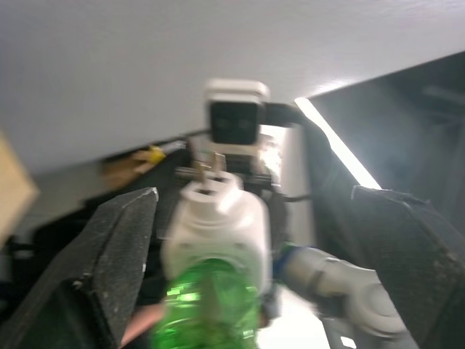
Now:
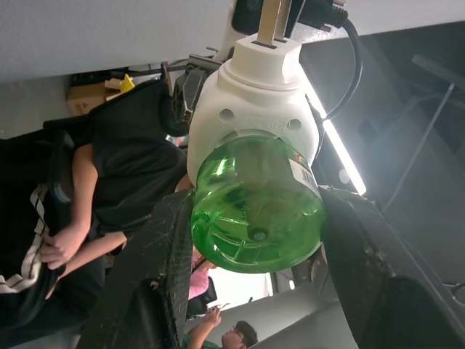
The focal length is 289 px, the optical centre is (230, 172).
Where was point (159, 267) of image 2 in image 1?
on the gripper
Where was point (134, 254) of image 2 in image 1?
on the gripper
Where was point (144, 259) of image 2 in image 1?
on the gripper
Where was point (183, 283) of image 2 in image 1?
on the gripper
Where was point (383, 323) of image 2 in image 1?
on the gripper
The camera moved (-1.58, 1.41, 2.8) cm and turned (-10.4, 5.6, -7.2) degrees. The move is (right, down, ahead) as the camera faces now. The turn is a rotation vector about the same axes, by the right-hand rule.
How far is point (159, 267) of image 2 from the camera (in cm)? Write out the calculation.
In image 1: it moves with the camera, so can't triangulate
Depth by eye ≈ 6.2 cm
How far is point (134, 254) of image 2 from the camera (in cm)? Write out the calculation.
In image 1: it moves with the camera, so can't triangulate
Depth by eye ≈ 6.7 cm
